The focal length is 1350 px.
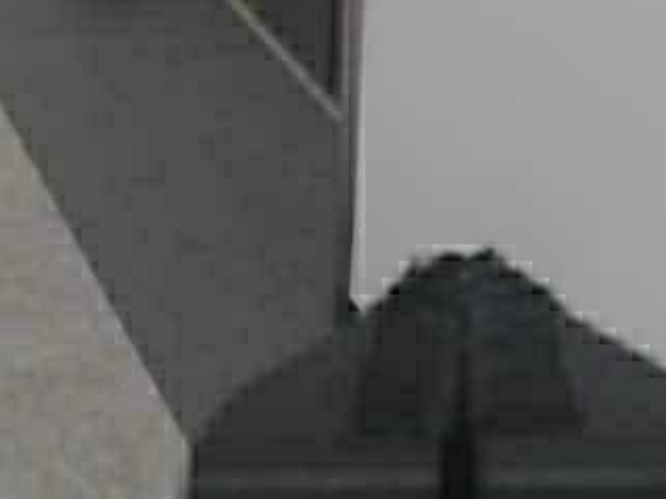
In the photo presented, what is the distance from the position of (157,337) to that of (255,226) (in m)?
0.281

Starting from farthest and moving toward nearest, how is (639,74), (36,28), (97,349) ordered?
1. (36,28)
2. (97,349)
3. (639,74)

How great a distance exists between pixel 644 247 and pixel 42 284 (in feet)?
3.433

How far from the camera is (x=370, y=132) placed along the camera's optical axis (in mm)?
1623

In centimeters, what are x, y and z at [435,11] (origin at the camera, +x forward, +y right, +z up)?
(140.2, 10.5, 24.8)

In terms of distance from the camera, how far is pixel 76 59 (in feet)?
8.080

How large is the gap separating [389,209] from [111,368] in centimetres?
45.4

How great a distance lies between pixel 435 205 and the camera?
151.0 centimetres

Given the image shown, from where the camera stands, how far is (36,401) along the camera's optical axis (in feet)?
5.818

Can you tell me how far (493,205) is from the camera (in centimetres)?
138.8

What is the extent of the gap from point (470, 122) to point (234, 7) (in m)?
1.342

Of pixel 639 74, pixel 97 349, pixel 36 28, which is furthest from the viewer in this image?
pixel 36 28

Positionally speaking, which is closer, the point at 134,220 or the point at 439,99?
the point at 439,99

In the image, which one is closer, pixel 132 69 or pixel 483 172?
pixel 483 172

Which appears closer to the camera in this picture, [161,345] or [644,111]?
[644,111]

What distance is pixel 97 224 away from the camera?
2.076 m

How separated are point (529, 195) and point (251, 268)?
0.751 m

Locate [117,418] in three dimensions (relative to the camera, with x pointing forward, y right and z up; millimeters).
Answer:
(1753, -268, -213)

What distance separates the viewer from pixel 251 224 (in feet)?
6.843

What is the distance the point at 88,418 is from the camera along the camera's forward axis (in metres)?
1.753

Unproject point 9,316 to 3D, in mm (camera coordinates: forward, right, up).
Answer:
(1905, -434, -90)

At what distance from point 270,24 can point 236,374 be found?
93.6 centimetres

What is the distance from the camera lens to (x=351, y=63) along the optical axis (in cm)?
161.6
